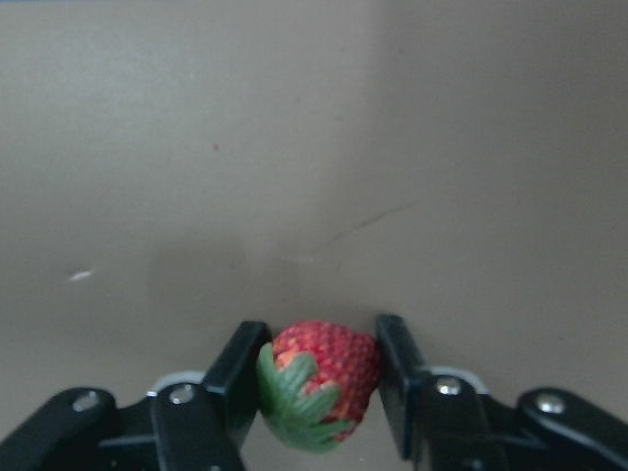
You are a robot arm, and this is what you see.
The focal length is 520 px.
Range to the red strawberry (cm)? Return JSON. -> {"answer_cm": 12.8}
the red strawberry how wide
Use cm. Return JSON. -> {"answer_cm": 2.9}
